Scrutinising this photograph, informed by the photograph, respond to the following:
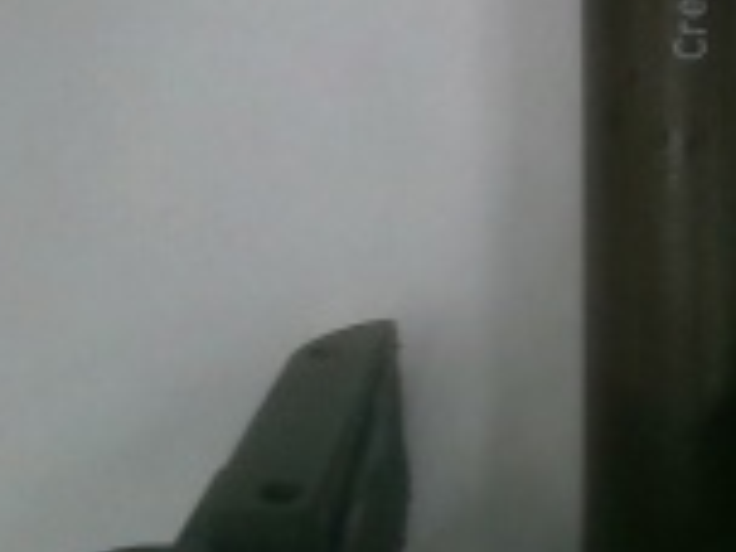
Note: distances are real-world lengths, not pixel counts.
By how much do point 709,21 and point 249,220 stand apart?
0.06 metres

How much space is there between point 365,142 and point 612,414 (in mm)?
49

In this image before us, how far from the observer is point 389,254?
0.390ft

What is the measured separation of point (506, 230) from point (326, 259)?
20 mm

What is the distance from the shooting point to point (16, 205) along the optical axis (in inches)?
4.80

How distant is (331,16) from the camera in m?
0.13

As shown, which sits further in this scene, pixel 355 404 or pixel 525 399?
pixel 525 399

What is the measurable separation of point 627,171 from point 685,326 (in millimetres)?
14

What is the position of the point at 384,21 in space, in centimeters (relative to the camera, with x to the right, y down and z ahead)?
(0.2, -2.9, 12.5)

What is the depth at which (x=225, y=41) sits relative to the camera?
0.12 m

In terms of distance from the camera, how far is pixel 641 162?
0.09m

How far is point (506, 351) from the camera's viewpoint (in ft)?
0.38

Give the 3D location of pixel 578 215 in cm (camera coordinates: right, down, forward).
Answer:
(2.4, -0.7, 11.9)

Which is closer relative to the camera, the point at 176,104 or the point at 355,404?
the point at 355,404

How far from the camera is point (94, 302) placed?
0.391ft

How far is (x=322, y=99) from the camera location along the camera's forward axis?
12.3 cm

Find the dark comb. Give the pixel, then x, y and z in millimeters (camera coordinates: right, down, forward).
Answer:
[665,244], at (25, -3, 87)
